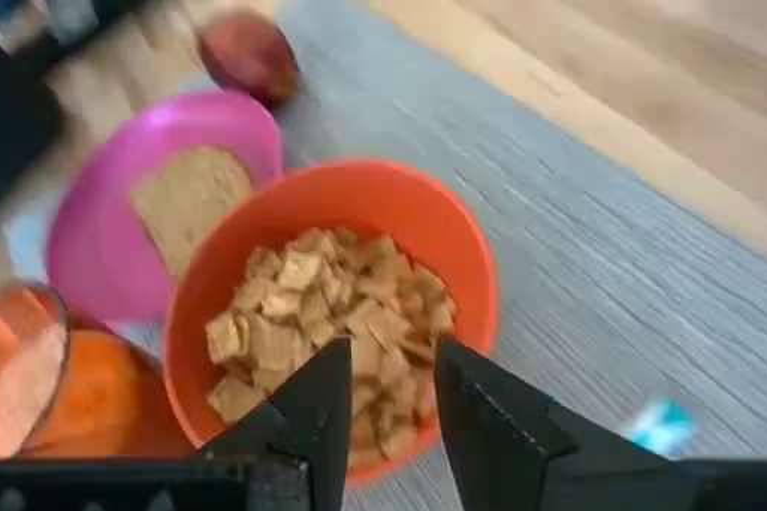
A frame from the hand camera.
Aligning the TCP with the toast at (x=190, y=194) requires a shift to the left.
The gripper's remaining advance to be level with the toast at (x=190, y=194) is 23.1 cm.
